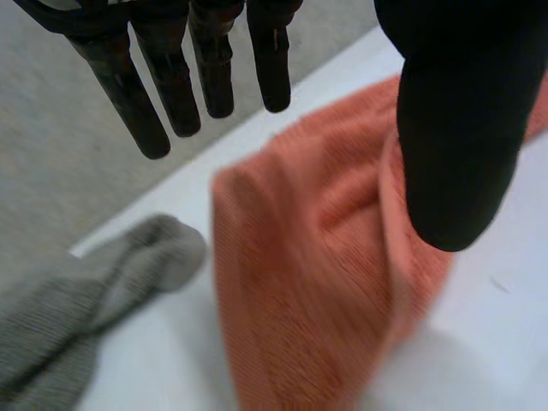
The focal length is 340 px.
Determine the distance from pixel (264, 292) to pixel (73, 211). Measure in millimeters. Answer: Straight line: 468 millimeters.
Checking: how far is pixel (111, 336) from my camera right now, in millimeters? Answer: 242 millimeters from the camera.
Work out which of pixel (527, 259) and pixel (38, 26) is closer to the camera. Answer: The closer one is pixel (527, 259).
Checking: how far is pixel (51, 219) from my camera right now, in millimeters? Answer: About 495 millimeters.
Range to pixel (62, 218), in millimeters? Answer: It's about 502 millimeters away.
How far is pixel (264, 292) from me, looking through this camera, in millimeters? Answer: Estimated at 151 millimeters.
